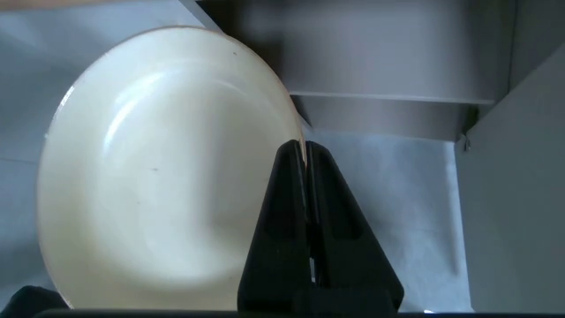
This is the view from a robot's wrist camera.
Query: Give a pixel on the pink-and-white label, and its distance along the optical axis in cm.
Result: No pink-and-white label in view
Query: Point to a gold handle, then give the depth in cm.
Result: Not in this picture
Query: How far is the spot at (249, 150) located from the plate seen at (168, 168)?
Result: About 5.6 cm
